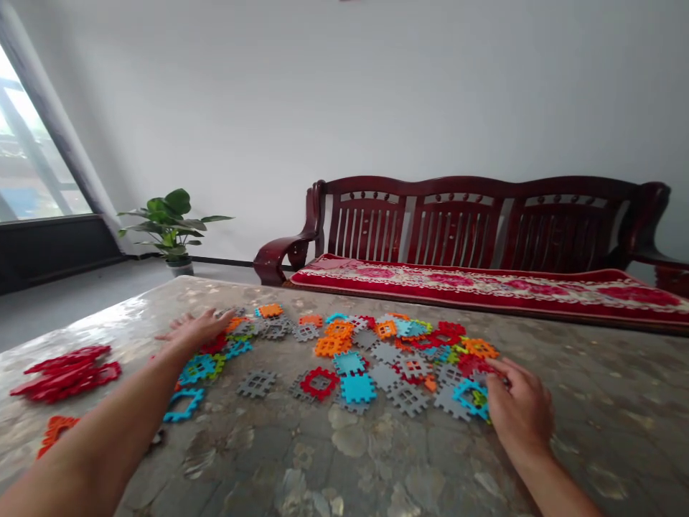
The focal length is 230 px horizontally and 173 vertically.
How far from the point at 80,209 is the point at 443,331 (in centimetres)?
760.5

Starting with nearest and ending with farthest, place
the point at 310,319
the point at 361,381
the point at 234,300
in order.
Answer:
1. the point at 361,381
2. the point at 310,319
3. the point at 234,300

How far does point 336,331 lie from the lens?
0.499 m

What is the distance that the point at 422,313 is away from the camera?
0.589 m

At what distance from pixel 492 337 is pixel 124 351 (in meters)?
0.775

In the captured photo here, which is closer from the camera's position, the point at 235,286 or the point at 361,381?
the point at 361,381

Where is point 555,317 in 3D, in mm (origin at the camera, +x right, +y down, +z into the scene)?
(711, 263, 767)

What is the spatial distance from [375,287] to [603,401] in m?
0.661

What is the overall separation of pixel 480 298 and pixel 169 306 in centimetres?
102.7

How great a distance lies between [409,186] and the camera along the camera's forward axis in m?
1.285

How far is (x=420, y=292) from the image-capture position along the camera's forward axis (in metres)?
0.912

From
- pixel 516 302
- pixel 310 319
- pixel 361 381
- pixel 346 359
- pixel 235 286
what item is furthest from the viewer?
pixel 516 302

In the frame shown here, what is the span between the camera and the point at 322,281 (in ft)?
3.301

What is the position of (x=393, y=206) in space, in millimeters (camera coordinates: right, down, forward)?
(287, -407, 1331)

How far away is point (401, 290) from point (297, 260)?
1.997ft

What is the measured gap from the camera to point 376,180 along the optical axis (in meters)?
1.314

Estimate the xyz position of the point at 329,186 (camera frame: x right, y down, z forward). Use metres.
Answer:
(-0.091, -0.577, 1.354)

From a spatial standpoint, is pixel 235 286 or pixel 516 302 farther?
pixel 516 302

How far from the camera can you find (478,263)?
1.294 meters

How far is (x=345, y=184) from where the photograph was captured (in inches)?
52.68

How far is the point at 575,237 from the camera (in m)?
1.185

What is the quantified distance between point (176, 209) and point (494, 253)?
2103 millimetres

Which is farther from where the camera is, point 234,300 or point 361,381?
point 234,300
